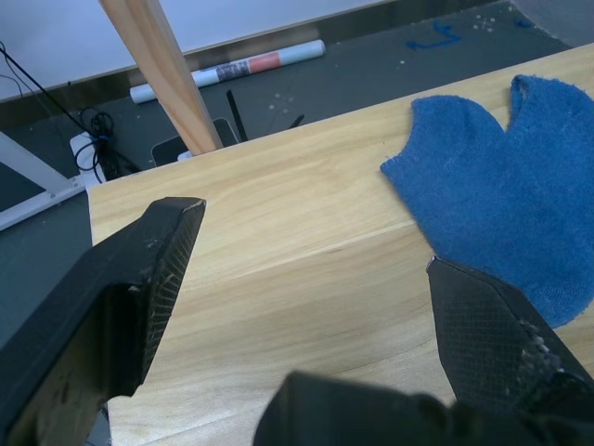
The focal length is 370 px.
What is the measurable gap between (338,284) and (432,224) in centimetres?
7.1

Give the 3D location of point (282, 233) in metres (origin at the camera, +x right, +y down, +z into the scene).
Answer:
(-0.010, 0.008, 0.253)

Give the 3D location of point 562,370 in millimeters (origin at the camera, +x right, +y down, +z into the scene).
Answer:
(45, 25, 60)

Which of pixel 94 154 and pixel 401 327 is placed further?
pixel 94 154

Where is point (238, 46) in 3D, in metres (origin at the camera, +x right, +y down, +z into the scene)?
(-0.174, -0.517, 1.077)

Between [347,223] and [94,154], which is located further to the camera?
[94,154]

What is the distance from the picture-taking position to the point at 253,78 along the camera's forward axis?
44.11 inches

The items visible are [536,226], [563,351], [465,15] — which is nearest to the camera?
[563,351]

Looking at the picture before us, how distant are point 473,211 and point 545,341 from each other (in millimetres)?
173

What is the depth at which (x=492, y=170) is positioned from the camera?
0.737ft

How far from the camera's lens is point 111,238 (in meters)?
0.07

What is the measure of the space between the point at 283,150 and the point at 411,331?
156 mm

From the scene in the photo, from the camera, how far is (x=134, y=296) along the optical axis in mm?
61

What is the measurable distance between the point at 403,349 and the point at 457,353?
13.0cm

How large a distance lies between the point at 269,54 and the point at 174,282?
115.5 cm

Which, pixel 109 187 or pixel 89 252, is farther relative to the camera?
pixel 109 187

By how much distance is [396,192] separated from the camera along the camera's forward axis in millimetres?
247

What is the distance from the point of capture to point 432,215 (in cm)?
23.2

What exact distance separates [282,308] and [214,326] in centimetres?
4.5

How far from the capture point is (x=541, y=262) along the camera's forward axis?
20.5cm

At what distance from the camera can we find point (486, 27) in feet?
3.29

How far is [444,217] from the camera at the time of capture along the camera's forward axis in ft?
0.75

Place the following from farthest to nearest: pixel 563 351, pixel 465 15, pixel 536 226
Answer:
pixel 465 15
pixel 536 226
pixel 563 351
